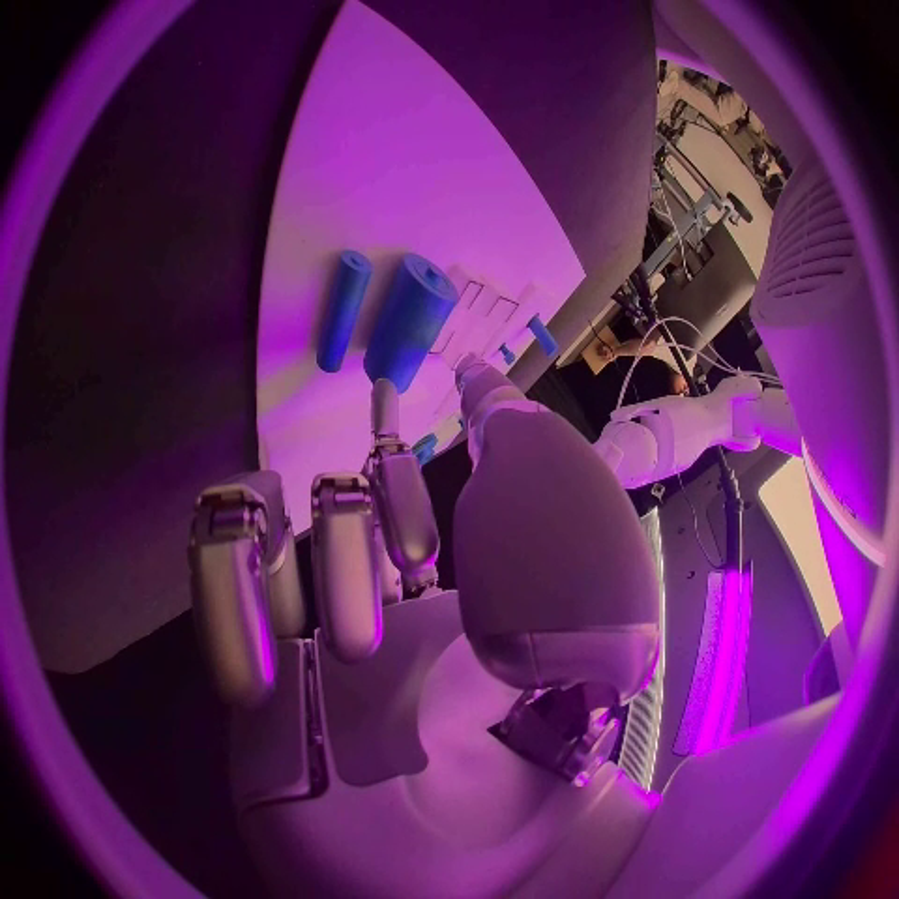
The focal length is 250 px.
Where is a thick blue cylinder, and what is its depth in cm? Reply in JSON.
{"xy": [420, 300], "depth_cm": 10.6}
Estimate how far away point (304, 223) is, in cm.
7.1
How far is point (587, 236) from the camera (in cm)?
22.1
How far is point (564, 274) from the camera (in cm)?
25.6
